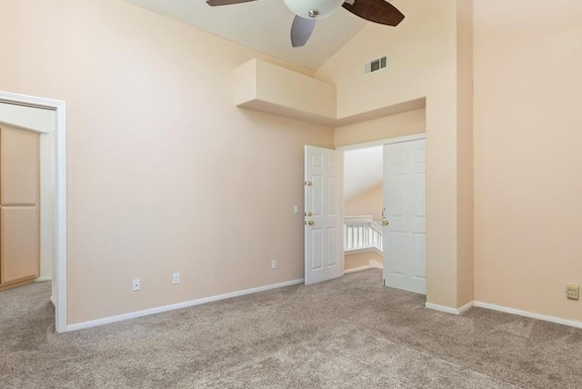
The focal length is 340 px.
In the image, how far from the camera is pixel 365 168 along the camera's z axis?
7552 mm

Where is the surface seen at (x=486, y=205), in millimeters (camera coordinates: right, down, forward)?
(2224, 129, 3836)

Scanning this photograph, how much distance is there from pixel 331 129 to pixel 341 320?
10.5 feet

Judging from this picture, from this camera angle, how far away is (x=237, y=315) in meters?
3.57

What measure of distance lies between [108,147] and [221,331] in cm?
214

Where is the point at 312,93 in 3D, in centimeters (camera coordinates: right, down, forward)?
(30, -139, 470)

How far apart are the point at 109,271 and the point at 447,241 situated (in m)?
3.57

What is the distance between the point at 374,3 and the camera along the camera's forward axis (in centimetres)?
235

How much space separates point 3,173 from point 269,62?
411 cm

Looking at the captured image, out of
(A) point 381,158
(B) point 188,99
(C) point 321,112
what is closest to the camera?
(B) point 188,99

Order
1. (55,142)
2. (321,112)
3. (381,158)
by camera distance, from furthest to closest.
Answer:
(381,158) → (321,112) → (55,142)

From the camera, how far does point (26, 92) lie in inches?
118

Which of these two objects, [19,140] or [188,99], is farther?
[19,140]

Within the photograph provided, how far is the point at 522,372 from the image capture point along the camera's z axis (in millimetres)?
2331

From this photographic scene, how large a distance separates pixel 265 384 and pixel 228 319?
4.40ft

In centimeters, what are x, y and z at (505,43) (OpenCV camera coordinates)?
(233, -163, 370)

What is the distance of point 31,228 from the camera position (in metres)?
5.22

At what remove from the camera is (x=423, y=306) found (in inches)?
153

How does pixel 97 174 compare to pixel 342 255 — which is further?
pixel 342 255

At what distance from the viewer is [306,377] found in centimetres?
227

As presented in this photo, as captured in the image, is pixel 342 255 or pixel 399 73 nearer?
pixel 399 73

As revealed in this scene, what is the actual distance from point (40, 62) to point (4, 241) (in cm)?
317

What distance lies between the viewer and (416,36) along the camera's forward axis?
407 centimetres
